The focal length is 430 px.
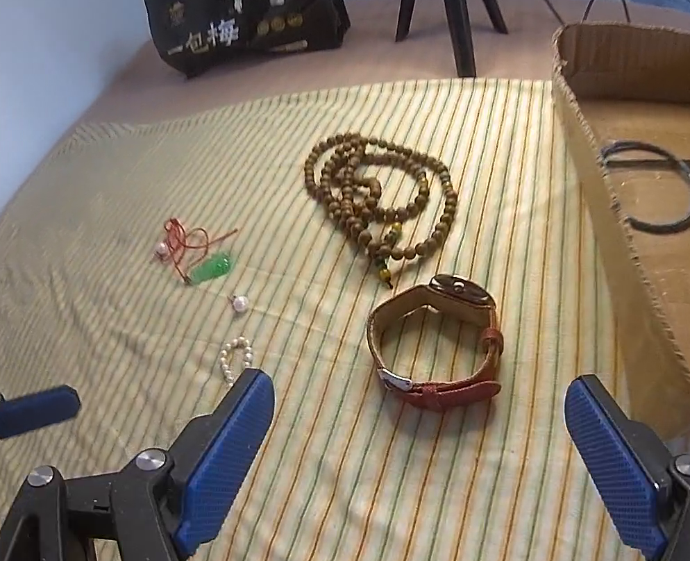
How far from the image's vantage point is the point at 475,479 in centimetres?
15.4

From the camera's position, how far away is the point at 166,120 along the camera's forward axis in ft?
1.32

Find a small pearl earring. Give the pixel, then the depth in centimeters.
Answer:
[240, 304], 23.3 centimeters

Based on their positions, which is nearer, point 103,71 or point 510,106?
point 510,106

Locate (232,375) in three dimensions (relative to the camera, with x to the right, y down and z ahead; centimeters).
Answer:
(-5.9, 4.9, 21.1)

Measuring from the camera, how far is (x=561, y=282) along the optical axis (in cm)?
19.0

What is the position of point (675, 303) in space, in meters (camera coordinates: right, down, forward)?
(0.154, 0.014, 0.158)

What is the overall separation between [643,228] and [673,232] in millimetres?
19

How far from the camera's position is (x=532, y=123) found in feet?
0.86

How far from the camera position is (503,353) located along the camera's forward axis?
181 millimetres

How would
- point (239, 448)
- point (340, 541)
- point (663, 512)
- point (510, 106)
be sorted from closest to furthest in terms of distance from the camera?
1. point (663, 512)
2. point (239, 448)
3. point (340, 541)
4. point (510, 106)

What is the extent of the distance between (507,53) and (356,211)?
241 millimetres

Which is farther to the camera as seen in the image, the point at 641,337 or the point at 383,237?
the point at 383,237

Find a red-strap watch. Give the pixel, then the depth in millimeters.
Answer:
[436,341], 192 millimeters

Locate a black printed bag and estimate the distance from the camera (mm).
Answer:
(246,1), 386 mm

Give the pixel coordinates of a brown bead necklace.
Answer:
(381, 198)

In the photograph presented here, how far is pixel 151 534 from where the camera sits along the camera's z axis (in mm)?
57

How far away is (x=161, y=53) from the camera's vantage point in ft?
1.46

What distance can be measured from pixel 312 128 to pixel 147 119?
243 millimetres

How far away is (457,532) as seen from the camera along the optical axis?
14.4cm

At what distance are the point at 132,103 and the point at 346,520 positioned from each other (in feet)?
1.77

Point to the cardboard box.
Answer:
(607, 191)

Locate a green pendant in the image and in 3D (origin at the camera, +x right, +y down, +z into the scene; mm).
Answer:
(212, 269), at (-84, -6, 259)
